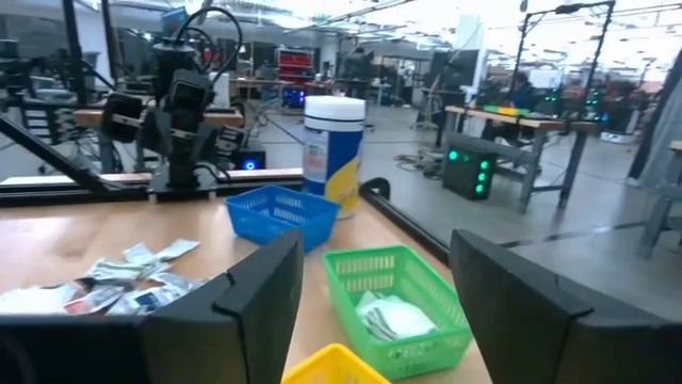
Query: Gripper needs to go left or right to reach the green bin at [389, 271]?
a) right b) left
Result: a
Query: What move do the gripper fingers need, in their own frame, to reach the yellow bin at [333, 367]?
a) 1.7 cm left, 16.0 cm up, 10.3 cm forward b) 1.7 cm left, 16.0 cm down, 10.3 cm forward
Result: b
Query: Forward gap along the approach axis between gripper tips and the green bin at [389, 271]?
a) 48.7 cm b) 27.3 cm
Result: b
